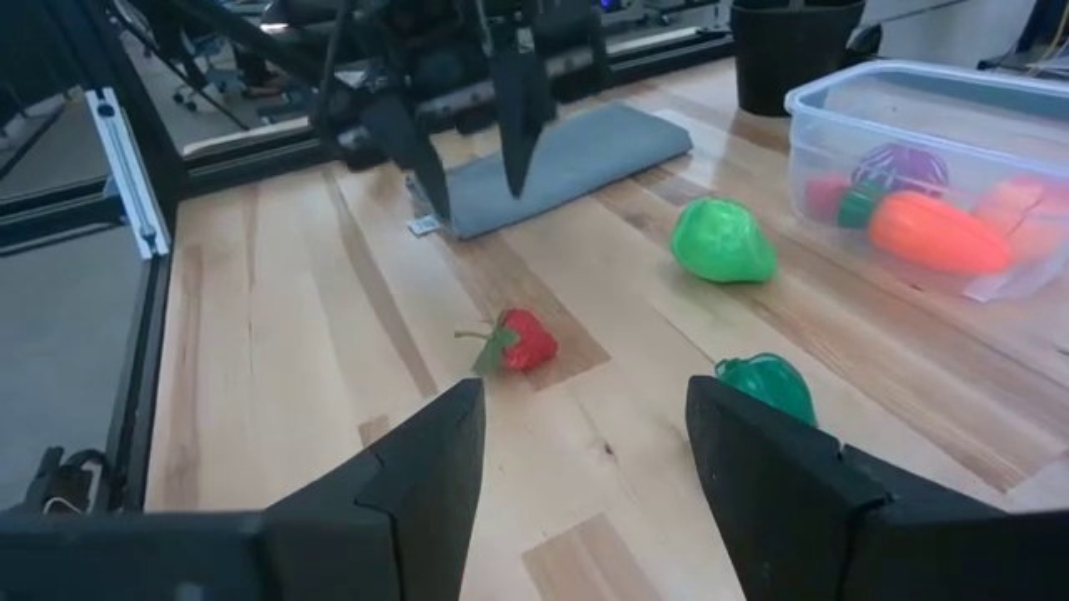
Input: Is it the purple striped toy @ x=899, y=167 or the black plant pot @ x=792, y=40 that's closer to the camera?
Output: the purple striped toy
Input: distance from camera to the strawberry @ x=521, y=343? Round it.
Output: 11 inches
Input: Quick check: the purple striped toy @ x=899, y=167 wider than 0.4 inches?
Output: yes
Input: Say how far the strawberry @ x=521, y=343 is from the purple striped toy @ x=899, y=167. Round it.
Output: 9 inches
